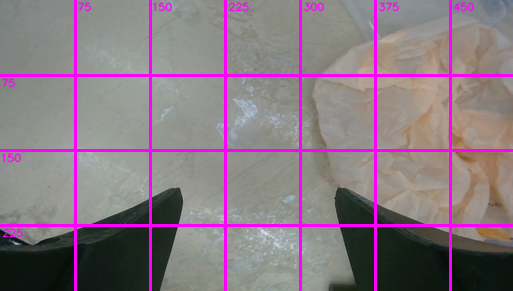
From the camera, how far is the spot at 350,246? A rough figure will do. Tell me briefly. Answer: 0.12 m.
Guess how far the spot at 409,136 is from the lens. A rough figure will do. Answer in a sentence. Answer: The camera is 0.30 m from the spot at 409,136.
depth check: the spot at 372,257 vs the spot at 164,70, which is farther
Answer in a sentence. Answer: The more distant is the spot at 164,70.
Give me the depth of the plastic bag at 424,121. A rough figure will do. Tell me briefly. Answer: 0.29 m, roughly.
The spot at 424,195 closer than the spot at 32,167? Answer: Yep
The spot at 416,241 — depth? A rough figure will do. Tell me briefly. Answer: About 0.07 m.
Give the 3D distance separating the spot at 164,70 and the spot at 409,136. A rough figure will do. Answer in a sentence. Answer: It's about 0.30 m.
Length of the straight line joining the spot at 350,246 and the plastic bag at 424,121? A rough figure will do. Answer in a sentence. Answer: My estimate is 0.23 m.
